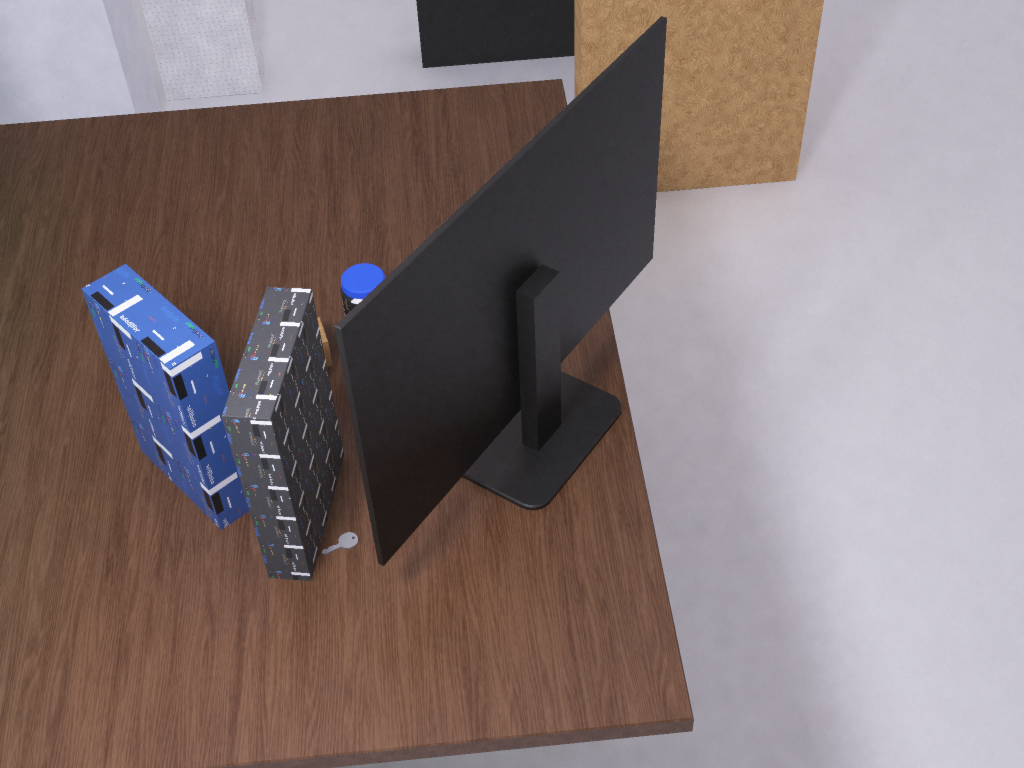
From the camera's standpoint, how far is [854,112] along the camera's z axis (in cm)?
335.0

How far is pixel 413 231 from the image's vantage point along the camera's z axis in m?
2.025

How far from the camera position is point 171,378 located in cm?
144.8

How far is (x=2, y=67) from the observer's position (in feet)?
9.648

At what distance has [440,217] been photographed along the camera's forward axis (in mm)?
2046

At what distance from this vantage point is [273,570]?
1584 mm

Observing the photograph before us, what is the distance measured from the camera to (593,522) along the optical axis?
163.8cm

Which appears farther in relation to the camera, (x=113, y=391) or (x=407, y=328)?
(x=113, y=391)

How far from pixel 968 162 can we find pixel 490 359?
2072mm

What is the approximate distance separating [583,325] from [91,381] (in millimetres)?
687

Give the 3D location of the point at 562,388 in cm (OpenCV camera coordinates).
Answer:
(6.8, 0.6, 178.0)

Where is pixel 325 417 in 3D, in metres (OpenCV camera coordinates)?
(-0.227, 0.041, 1.611)

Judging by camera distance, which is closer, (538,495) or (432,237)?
(432,237)

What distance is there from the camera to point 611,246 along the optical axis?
171.1 centimetres

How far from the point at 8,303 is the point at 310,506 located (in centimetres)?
68.3

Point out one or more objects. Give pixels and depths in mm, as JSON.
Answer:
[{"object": "key", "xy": [343, 543], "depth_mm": 1625}, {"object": "monitor", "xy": [508, 312], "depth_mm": 1527}]

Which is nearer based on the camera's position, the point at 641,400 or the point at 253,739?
the point at 253,739

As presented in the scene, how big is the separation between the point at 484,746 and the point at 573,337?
54.4 centimetres
